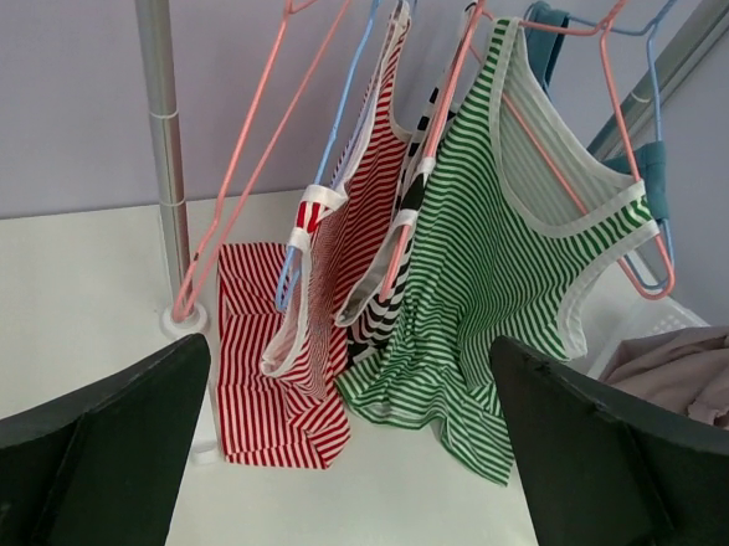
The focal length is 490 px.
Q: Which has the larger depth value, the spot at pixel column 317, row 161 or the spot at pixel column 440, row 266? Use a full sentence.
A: Ranking the spot at pixel column 317, row 161 and the spot at pixel column 440, row 266 by depth, the farther comes out as the spot at pixel column 317, row 161.
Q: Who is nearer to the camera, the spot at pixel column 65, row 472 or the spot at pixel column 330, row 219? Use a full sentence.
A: Of the spot at pixel column 65, row 472 and the spot at pixel column 330, row 219, nearest the camera position is the spot at pixel column 65, row 472.
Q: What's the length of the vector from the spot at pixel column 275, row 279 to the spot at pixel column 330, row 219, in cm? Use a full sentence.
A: Taking depth into account, the spot at pixel column 275, row 279 and the spot at pixel column 330, row 219 are 37.8 cm apart.
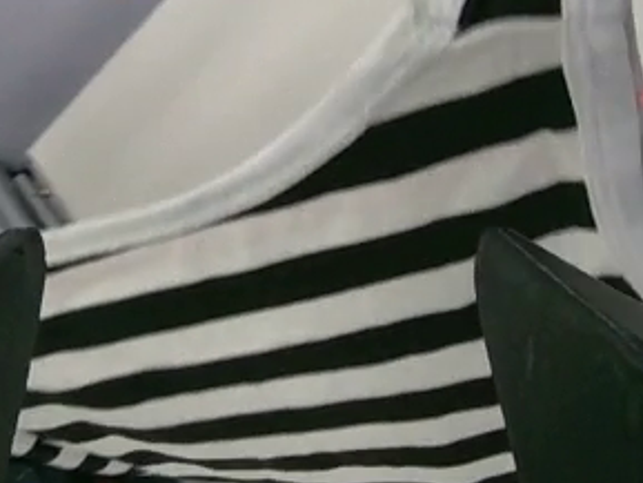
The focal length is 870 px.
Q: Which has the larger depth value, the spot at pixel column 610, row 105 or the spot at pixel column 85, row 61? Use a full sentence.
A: Ranking the spot at pixel column 610, row 105 and the spot at pixel column 85, row 61 by depth, the farther comes out as the spot at pixel column 85, row 61.
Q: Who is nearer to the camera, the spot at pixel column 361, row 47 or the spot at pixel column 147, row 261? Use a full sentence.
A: Of the spot at pixel column 361, row 47 and the spot at pixel column 147, row 261, nearest the camera position is the spot at pixel column 147, row 261.
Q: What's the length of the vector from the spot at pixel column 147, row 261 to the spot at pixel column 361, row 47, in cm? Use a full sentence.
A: Taking depth into account, the spot at pixel column 147, row 261 and the spot at pixel column 361, row 47 are 40.1 cm apart.
